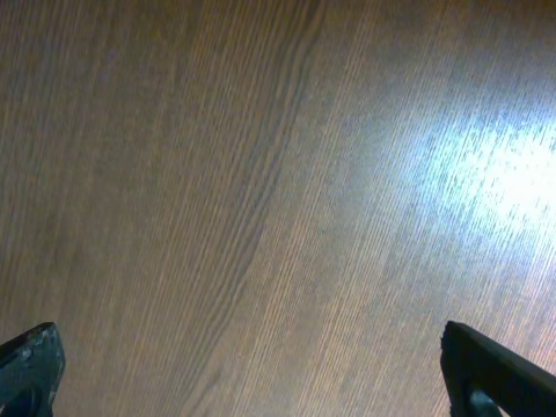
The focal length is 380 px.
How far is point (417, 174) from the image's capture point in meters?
0.297

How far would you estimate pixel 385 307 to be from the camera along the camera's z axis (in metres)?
0.307

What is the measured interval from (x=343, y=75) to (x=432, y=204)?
0.393 ft

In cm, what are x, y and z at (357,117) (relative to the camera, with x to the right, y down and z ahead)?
(5.8, -6.8, 28.5)

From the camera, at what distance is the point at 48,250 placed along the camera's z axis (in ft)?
0.878

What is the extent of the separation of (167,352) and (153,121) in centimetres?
17.9

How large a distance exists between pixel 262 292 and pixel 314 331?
0.053 m

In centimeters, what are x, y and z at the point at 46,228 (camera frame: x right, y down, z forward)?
(-17.3, 1.5, 26.6)

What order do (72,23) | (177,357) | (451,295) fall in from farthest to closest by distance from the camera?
1. (451,295)
2. (177,357)
3. (72,23)

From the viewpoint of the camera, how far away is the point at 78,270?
0.272m

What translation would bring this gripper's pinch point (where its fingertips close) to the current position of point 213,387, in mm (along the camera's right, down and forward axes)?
(-43, 109, 203)

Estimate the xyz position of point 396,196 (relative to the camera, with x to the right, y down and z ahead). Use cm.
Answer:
(9.0, -0.9, 29.7)

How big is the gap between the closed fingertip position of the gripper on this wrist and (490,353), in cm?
5.4

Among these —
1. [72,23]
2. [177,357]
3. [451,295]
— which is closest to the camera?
[72,23]

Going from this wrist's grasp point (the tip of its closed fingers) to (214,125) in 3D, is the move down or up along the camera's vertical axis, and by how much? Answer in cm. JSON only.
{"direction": "up", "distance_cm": 9.5}

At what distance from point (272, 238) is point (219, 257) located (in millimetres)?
43

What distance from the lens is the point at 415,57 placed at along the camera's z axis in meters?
0.285

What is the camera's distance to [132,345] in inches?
11.21

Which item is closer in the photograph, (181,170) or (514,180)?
(181,170)

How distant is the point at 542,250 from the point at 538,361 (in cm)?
9.4

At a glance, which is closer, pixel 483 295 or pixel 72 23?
pixel 72 23

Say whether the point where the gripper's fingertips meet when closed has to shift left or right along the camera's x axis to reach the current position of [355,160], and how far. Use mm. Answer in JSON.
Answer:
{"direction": "right", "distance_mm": 66}

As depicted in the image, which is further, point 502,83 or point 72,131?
point 502,83

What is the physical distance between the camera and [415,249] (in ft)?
0.997

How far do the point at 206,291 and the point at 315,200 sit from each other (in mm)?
109

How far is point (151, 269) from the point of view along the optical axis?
11.00 inches

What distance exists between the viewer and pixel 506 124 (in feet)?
0.987
